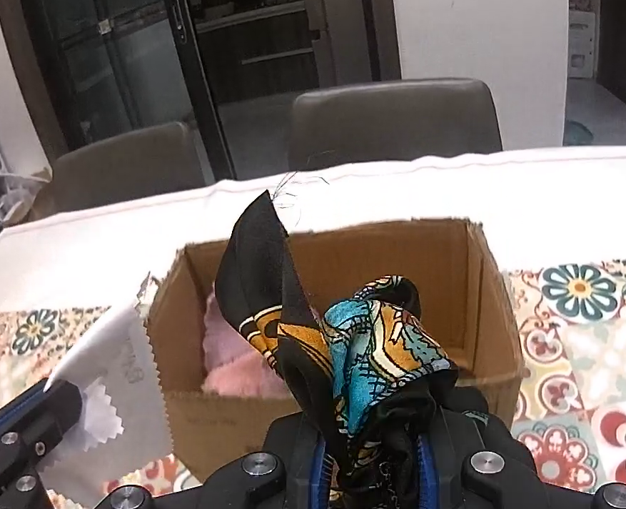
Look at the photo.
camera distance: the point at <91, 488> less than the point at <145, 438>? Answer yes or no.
Yes.
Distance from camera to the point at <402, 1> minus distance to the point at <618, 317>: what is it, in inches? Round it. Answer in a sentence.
The front-to-back separation from the point at <618, 317> back to the point at <402, 1> is 34in.
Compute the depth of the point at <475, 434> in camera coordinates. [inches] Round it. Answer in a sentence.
The camera's distance to the point at <475, 434> comes out to 3in.
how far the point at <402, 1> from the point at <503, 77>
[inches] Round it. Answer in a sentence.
The distance separating the point at <402, 1> and the point at <503, 77> is roughly 17in.
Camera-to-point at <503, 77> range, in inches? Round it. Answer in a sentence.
Seen from the camera, the point at <503, 77> lies at a depth of 53in.
